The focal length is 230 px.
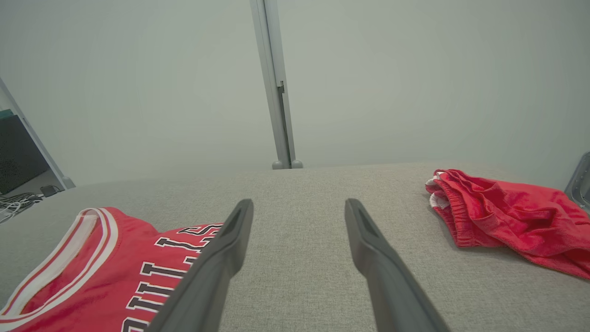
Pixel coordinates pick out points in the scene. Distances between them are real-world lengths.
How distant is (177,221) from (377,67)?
639mm

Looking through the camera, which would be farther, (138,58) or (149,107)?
(149,107)

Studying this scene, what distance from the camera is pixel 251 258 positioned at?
0.892 feet

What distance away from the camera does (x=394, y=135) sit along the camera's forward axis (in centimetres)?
73.1

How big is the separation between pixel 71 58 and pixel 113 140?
293 mm

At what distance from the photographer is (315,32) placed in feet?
2.022

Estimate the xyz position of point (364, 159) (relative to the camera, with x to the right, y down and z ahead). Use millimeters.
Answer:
(248, -82, 784)

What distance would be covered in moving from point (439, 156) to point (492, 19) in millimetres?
380

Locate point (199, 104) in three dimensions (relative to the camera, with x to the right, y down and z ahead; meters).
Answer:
(-0.314, -0.264, 0.762)

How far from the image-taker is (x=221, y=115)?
773 mm

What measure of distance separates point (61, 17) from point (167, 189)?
0.725m

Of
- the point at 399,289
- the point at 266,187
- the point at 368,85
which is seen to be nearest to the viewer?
the point at 399,289

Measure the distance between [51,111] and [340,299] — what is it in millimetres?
1203

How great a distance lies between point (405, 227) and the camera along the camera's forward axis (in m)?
0.291

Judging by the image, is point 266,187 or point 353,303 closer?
point 353,303

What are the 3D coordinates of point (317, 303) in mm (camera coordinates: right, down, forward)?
(23, 116, 217)

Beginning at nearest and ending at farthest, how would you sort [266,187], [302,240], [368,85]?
[302,240]
[266,187]
[368,85]

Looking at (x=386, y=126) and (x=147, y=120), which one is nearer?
(x=386, y=126)

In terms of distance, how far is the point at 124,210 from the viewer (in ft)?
1.336

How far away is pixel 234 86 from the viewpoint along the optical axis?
72.2cm

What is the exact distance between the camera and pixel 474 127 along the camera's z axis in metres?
0.683

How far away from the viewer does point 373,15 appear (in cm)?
58.0

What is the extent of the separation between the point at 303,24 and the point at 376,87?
269mm
